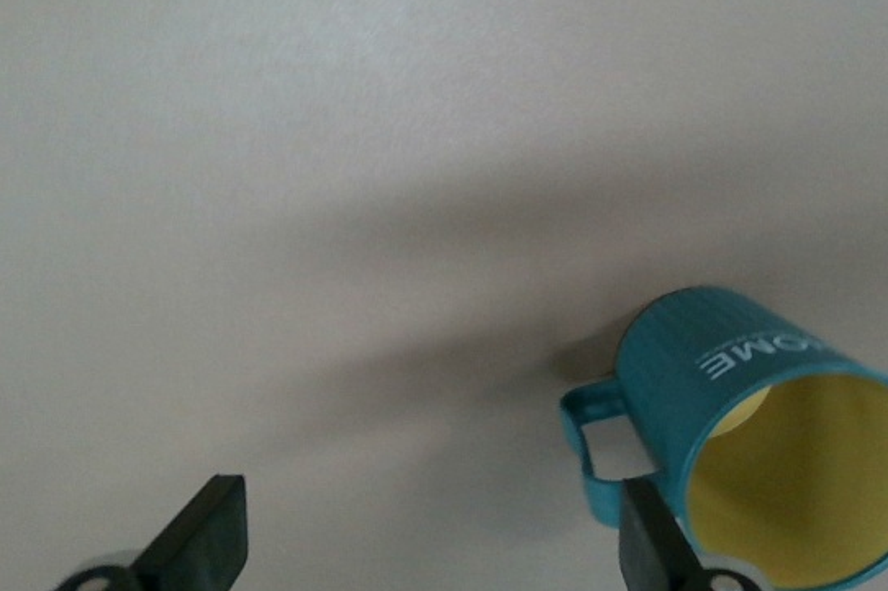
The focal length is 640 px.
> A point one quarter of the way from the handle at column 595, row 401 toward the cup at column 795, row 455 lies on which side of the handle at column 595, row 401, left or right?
Right.
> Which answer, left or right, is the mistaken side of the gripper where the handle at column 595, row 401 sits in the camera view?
Left.
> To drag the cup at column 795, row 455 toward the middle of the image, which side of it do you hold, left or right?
Left.
